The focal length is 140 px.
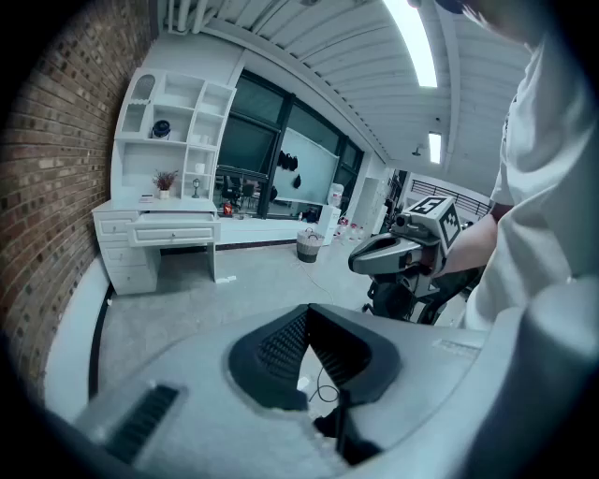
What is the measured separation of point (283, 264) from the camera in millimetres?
1973

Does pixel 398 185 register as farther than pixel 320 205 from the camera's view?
Yes

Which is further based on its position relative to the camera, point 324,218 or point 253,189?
point 324,218

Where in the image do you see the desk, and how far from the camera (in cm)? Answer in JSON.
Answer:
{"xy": [172, 234], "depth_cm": 67.9}

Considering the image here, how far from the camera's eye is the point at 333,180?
328.5 cm

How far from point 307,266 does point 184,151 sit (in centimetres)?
207.5

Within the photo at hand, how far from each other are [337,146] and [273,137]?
5.880 ft

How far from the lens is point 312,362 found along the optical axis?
82.0 centimetres

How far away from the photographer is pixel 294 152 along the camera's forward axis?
7.773ft

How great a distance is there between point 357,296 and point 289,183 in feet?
7.28

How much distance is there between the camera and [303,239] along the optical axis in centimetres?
210.4

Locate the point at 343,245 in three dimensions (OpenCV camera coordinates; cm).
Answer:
(102.5, 20.1, 340.5)

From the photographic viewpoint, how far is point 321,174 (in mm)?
3019

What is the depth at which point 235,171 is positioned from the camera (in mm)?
1816

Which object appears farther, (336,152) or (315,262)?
(336,152)

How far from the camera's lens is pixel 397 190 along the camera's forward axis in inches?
226.95

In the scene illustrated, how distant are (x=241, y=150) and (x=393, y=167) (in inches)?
192.53

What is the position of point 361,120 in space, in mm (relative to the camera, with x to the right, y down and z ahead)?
(1328, -2640, 2489)
